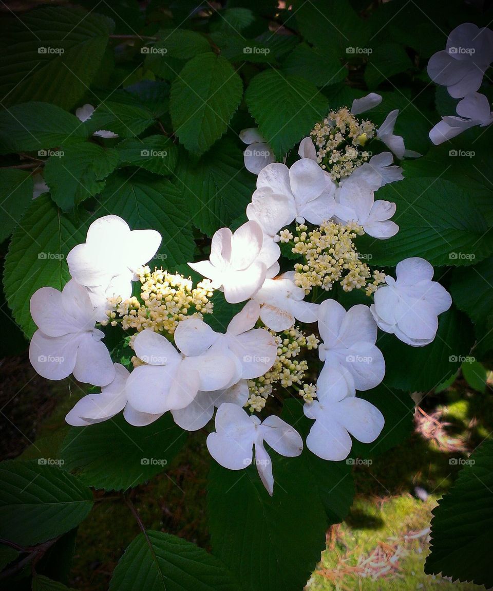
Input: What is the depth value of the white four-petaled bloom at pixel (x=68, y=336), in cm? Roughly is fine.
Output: Estimated at 21 cm.
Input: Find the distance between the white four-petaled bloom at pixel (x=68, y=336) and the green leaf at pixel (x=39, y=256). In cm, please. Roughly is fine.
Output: That's roughly 5 cm.
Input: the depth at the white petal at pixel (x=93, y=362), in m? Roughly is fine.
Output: Approximately 0.20 m.
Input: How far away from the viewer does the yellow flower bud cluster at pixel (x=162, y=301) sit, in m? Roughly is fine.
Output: Around 0.20 m.
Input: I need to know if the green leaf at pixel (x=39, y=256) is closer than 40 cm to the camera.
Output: yep
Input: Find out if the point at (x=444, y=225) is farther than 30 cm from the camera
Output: nope
